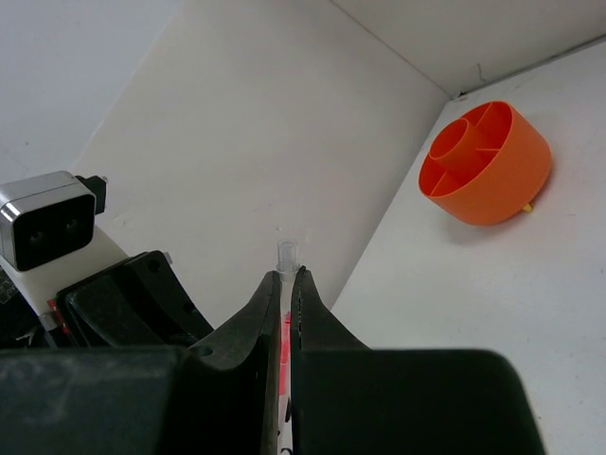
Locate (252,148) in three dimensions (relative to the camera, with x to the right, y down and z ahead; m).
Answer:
(-0.103, -0.160, 0.734)

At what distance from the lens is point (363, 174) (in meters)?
0.797

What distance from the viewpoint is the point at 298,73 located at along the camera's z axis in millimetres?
752

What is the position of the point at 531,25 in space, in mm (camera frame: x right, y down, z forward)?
(354, -320, 576)

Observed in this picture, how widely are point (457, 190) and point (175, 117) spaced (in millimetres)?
518

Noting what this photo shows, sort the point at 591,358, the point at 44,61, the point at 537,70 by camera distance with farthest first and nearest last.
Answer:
1. the point at 44,61
2. the point at 537,70
3. the point at 591,358

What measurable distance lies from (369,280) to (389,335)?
0.482ft

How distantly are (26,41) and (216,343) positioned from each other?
0.798 meters

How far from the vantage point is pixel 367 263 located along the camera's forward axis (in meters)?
0.731

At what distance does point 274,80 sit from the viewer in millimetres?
740

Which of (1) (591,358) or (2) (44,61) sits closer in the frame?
(1) (591,358)

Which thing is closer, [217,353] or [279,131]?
[217,353]

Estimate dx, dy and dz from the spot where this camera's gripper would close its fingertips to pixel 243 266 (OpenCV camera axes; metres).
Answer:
(-0.115, 0.053, 0.589)

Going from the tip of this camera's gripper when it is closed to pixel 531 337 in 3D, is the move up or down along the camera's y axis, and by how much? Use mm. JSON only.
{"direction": "down", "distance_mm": 88}

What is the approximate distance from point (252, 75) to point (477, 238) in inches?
20.12

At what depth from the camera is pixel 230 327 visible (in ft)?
0.291

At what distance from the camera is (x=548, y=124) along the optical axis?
50.8 cm

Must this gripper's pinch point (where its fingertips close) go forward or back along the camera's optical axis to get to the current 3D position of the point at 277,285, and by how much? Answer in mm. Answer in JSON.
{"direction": "back", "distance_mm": 27}

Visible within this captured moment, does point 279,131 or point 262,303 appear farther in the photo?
point 279,131

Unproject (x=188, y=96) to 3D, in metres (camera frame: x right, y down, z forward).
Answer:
(-0.217, -0.251, 0.698)

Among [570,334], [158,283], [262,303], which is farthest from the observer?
[570,334]

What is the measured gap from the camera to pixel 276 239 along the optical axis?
0.754 metres

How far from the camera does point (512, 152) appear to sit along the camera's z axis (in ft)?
1.363

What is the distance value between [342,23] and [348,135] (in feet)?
0.761

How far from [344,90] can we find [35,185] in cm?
68.9

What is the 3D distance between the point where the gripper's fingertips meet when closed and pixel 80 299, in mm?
115

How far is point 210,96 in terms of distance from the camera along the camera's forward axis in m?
0.709
